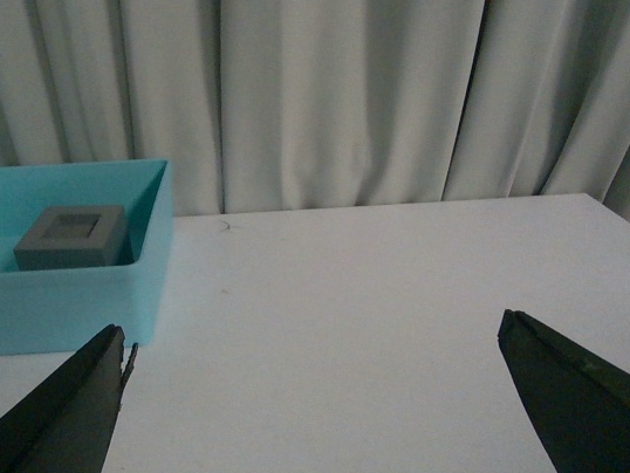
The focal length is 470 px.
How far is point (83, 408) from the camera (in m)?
0.080
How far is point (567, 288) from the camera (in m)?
0.523
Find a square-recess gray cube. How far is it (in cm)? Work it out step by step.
Location: (80, 235)
Opposite edges: (22, 239), (127, 233)
Span in the image = √((127 − 22)² + (239 − 233)²) = 105 px
Real span ≈ 10.9 cm
Distance = focal length × real span / span in the image = 470 × 10.9 / 105 = 48.8 cm
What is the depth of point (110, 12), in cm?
52.5
